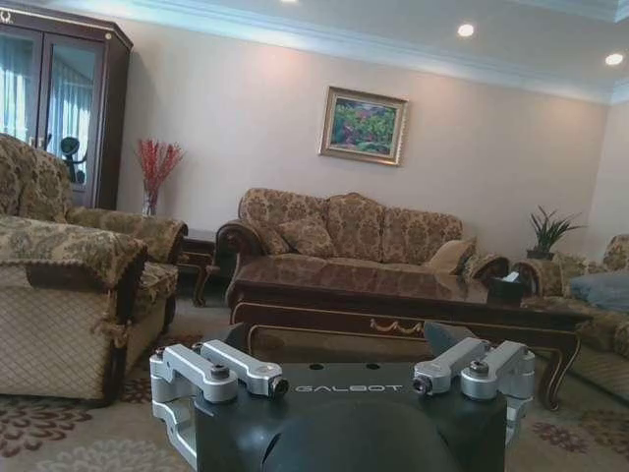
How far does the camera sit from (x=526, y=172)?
158.69 inches

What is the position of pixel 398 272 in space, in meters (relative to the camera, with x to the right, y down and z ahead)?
(0.525, 0.200, 2.488)

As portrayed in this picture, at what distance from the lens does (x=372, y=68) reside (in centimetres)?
374.1

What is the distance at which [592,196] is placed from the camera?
13.615 ft

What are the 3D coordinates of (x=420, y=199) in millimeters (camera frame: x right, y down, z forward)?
(1046, -430, 3915)

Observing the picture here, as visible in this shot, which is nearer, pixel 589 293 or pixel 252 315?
pixel 252 315

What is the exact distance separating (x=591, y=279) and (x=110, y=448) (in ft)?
9.02

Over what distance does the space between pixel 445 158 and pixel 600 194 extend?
1744 mm

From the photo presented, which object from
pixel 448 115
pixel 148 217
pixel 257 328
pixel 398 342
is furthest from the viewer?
pixel 448 115

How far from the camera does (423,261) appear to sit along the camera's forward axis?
11.683ft

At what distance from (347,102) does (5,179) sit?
286.3 cm

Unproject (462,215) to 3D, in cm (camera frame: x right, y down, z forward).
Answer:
(150.1, -26.6, 398.5)

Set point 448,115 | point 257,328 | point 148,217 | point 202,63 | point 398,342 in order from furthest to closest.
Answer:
point 448,115 → point 202,63 → point 398,342 → point 148,217 → point 257,328

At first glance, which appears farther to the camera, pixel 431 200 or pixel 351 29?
pixel 431 200

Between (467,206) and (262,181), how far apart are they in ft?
6.87

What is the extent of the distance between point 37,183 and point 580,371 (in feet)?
10.46

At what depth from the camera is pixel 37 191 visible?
1815 millimetres

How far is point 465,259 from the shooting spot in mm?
3178

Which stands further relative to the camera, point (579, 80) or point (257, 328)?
point (579, 80)

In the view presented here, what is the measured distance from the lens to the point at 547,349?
187.7 cm

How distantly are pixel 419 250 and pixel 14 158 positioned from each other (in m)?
2.98

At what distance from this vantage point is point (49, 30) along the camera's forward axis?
2.97 meters

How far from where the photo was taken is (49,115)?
306.5cm
